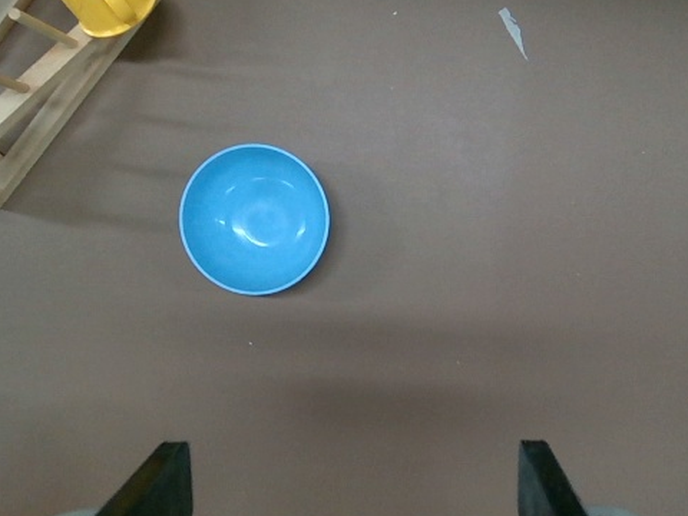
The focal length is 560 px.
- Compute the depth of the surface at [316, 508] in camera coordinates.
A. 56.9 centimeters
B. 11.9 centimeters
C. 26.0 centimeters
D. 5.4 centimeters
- A. 56.9 centimeters
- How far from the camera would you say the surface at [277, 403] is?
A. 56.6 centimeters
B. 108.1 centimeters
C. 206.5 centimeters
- A. 56.6 centimeters
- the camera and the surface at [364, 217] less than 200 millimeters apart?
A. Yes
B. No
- B. No
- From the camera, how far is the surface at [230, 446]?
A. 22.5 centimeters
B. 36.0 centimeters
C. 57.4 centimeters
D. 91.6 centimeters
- C. 57.4 centimeters
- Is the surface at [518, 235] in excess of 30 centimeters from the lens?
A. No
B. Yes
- B. Yes
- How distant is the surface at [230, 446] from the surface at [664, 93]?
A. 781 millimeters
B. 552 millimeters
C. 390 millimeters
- B. 552 millimeters
